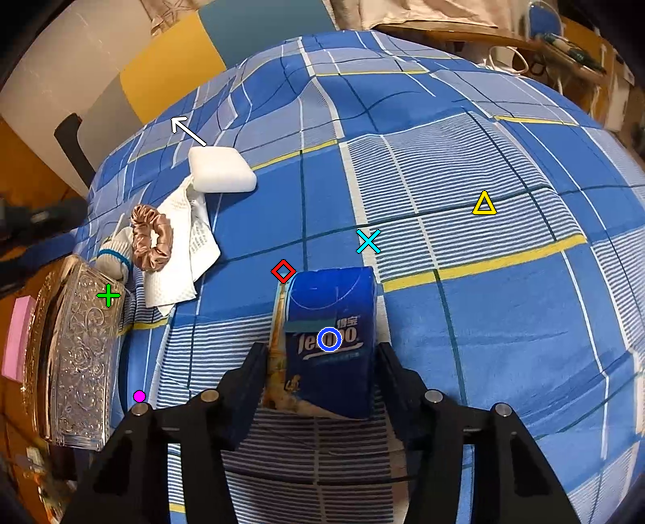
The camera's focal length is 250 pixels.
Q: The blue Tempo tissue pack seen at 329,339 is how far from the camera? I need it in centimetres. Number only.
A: 11
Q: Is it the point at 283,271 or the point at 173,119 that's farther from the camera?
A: point at 173,119
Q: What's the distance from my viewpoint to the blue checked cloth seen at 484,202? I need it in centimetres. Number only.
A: 14
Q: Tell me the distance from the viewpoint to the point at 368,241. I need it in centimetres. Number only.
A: 16
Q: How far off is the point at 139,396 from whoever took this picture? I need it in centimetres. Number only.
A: 16
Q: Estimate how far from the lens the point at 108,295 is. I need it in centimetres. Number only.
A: 17
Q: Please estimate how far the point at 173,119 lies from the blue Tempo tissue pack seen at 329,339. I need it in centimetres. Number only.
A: 74
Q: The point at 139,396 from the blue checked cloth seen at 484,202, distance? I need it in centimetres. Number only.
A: 32
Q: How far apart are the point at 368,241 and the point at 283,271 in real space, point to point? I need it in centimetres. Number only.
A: 6
